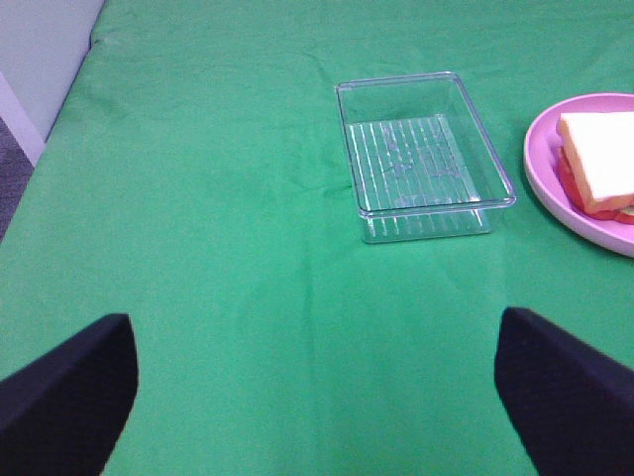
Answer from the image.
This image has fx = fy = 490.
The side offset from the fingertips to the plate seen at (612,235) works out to 9.8 in right.
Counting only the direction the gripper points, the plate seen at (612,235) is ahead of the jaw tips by 10.6 in.
